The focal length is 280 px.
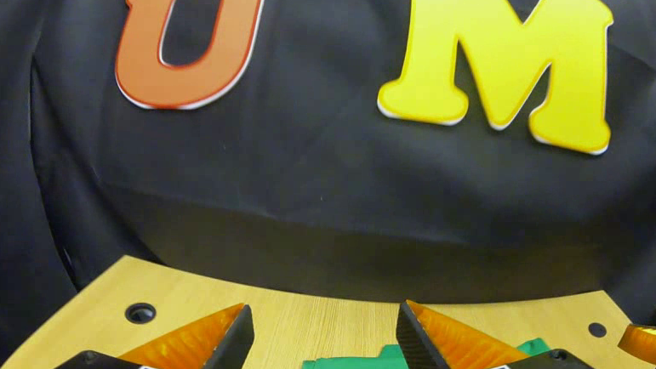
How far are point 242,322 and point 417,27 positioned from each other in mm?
320

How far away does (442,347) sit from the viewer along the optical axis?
0.09 metres

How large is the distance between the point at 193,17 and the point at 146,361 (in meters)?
0.36

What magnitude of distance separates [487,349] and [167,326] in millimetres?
432

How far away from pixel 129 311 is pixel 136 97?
1.275 ft

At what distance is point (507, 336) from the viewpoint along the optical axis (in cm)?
32.1

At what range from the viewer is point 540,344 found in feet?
0.89

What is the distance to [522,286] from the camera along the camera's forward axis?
36.5cm

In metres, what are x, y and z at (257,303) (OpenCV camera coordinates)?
(-0.115, 0.214, 0.387)

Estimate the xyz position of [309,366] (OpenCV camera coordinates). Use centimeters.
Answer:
(-2.6, 27.2, 28.6)

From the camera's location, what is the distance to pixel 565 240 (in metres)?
0.32

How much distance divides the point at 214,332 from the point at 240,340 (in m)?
0.01

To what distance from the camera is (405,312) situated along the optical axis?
12.6cm

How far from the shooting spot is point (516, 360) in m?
0.07

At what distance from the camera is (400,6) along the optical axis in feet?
0.72

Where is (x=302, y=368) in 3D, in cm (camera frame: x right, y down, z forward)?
(-3.5, 27.3, 28.0)

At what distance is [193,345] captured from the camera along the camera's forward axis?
8.6 centimetres
